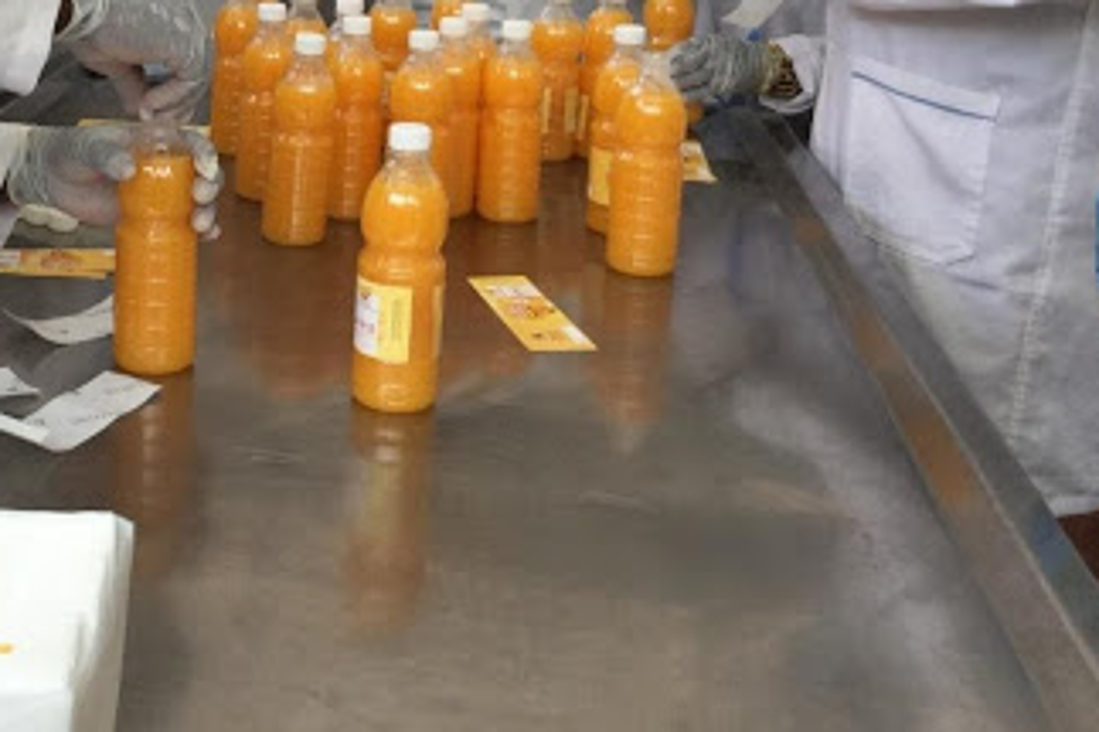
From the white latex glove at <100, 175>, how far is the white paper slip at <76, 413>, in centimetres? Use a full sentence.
The white latex glove at <100, 175> and the white paper slip at <76, 413> sit about 25.2 cm from each other.

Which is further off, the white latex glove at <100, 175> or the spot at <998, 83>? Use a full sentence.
Between the white latex glove at <100, 175> and the spot at <998, 83>, the more distant from the lens is the spot at <998, 83>.

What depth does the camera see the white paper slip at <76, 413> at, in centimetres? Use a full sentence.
The camera is separated from the white paper slip at <76, 413> by 179.6 cm.

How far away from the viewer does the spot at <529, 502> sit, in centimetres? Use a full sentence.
From the viewpoint of this photo, the spot at <529, 502> is 170.4 cm away.

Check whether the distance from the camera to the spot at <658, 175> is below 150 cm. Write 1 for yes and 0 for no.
0

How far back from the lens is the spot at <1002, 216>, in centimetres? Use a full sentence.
The spot at <1002, 216> lies at roughly 238.1 cm from the camera.

